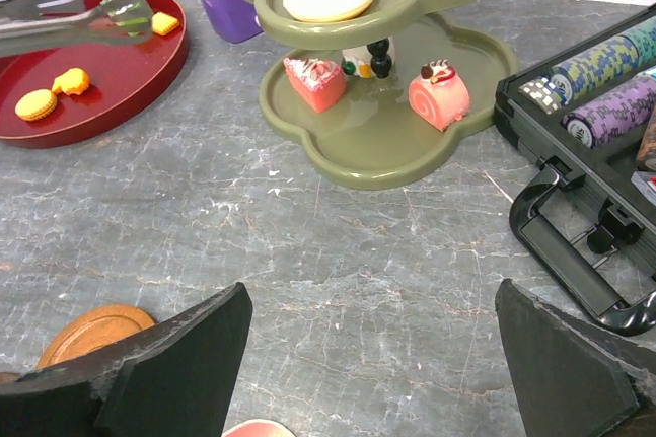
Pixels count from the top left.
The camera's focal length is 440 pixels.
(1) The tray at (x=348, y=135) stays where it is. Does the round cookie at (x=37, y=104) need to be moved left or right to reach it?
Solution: right
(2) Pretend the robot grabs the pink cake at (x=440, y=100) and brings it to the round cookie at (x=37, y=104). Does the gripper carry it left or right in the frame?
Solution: left
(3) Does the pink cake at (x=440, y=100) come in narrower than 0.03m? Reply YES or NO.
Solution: NO
